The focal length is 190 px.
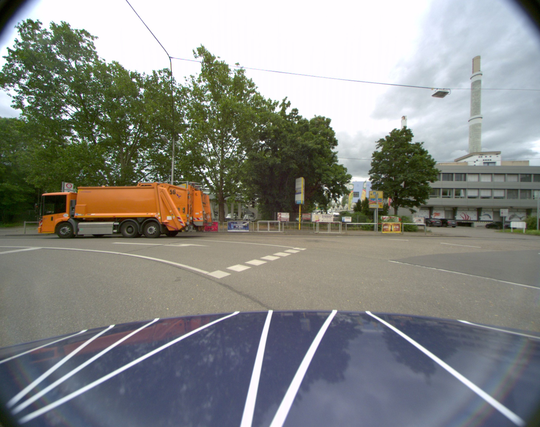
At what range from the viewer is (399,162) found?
23201 mm

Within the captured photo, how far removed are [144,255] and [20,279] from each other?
2.88m

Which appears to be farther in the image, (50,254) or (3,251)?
(3,251)

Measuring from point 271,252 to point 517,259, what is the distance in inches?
375

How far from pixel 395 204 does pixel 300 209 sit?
11111 mm

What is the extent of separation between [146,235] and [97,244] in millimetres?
3454

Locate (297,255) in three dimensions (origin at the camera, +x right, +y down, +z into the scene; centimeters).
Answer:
(103, 157, 746)

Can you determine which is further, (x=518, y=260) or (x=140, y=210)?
(x=140, y=210)

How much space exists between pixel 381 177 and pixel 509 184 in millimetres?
36750

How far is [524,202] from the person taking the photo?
3820 cm

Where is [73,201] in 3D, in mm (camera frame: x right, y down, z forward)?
(-12187, -869, 11699)

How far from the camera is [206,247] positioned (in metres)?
8.96

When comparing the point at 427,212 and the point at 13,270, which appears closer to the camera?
the point at 13,270

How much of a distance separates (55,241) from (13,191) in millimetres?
21371

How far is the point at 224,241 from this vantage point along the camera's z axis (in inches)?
439

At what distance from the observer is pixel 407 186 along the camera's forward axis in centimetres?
2142

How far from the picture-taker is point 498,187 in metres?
38.3

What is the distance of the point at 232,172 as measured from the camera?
17.0 metres

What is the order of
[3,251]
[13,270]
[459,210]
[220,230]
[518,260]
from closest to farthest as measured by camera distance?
[13,270] < [518,260] < [3,251] < [220,230] < [459,210]

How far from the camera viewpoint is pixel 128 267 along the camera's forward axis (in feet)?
18.7

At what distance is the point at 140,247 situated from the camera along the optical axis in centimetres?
873

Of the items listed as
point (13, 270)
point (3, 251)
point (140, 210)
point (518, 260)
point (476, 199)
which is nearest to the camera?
point (13, 270)

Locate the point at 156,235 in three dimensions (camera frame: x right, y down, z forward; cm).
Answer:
(-676, 117, 1114)
